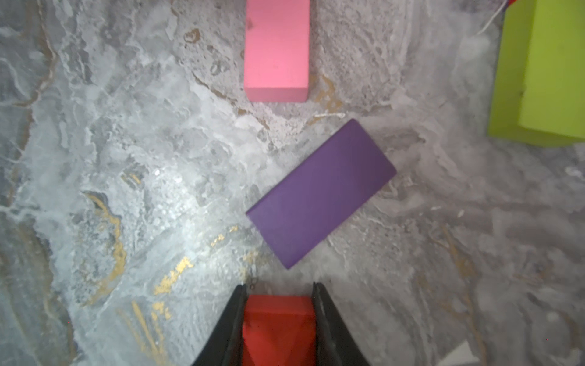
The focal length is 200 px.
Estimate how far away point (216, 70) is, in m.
0.104
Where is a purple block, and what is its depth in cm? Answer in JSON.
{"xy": [319, 193], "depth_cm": 8.5}
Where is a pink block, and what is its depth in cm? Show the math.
Pixel: (275, 47)
Endpoints: (244, 50), (309, 51)
Span in the image = √((309 - 244)² + (51 - 50)²) = 65 px
True span ≈ 2.8 cm
Depth = focal length · true span / span in the image = 200 · 2.8 / 65 = 8.6 cm
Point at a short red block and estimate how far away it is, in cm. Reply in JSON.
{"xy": [278, 326], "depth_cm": 7.7}
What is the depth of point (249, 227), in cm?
10.0
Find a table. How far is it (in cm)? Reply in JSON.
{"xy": [126, 158], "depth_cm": 10.4}
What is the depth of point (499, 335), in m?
0.094
